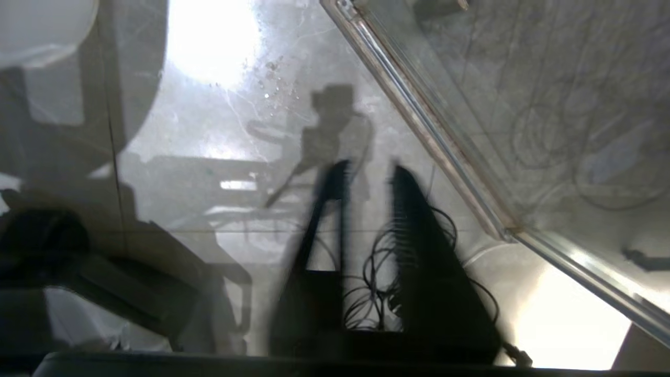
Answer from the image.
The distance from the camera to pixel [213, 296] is 0.737 m.
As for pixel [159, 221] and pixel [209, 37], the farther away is pixel [159, 221].
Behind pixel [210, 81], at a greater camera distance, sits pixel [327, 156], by 0.089 m.
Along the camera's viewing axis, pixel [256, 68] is 0.576 m out.
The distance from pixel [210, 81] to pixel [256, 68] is 0.083 m.
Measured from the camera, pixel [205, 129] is 0.605 m away.
